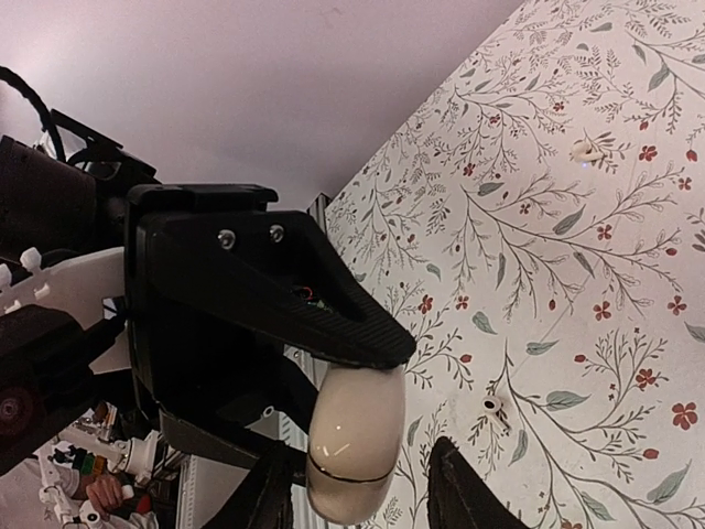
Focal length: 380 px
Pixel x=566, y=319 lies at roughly 23.7 centimeters from the camera.
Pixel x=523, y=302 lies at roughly 27.6 centimeters from the camera.
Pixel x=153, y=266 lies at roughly 10.2 centimeters from the camera.
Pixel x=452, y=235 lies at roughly 38.0 centimeters from the camera.
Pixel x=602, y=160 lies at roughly 26.3 centimeters from the camera.
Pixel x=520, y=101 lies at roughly 38.2 centimeters from the camera.
